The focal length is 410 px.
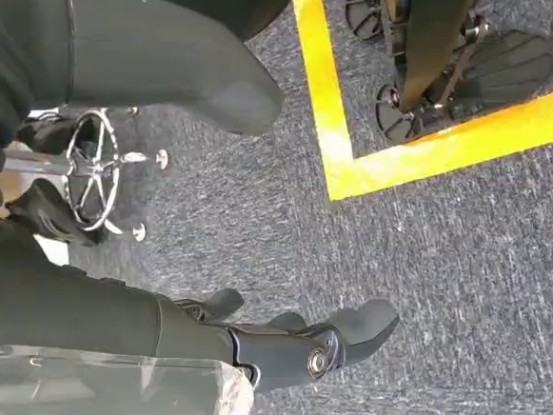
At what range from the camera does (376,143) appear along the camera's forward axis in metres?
0.66

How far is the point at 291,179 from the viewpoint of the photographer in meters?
0.77

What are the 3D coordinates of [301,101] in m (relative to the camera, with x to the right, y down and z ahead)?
(0.046, -0.195, 0.757)

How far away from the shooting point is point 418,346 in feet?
2.00

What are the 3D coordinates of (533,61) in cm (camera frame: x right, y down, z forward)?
(32.7, -18.6, 51.4)

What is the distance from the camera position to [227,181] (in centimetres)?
87.2

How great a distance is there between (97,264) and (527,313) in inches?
42.22

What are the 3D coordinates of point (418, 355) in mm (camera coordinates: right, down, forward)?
(214, 223, 611)

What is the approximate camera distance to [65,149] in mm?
1143

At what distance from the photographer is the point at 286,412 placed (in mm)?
765

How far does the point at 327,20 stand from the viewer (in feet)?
2.38

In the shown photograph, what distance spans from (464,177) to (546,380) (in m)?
0.28

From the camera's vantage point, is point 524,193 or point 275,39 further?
point 275,39

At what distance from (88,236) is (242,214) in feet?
1.86

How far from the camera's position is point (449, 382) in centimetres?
58.1

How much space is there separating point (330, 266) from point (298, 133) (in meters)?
0.25

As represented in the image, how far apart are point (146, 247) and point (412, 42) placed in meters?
0.85

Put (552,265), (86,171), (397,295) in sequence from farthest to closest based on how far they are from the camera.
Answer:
(86,171)
(397,295)
(552,265)

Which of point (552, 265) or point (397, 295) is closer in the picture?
point (552, 265)

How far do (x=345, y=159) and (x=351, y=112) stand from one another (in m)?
0.08

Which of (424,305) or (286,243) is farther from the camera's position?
(286,243)

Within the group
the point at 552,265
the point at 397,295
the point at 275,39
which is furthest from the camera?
the point at 275,39

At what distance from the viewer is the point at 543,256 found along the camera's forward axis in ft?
1.69
